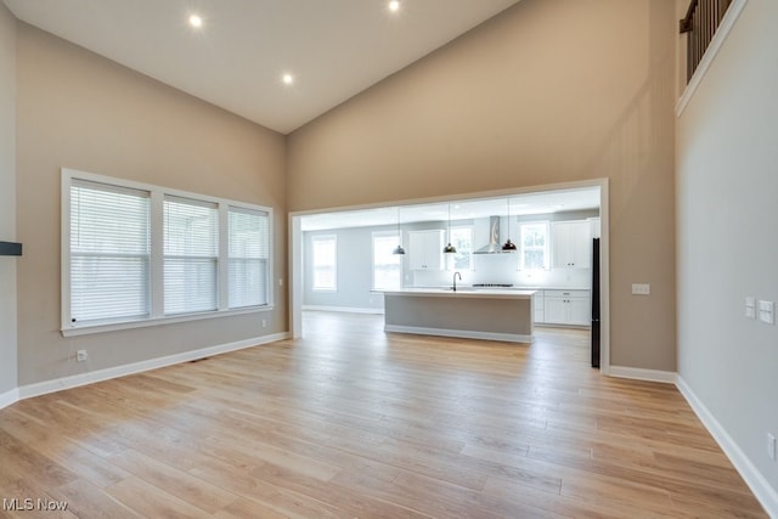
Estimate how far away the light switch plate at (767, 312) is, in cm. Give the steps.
Edges: (766, 300), (766, 323)
Physical size ≈ 12.6 cm
Size in pixels = 323 - 300 = 23 px
Focal length ≈ 370 px
Distance from the camera = focal length × physical size / size in pixels = 370 × 12.6 / 23 = 202.7 cm
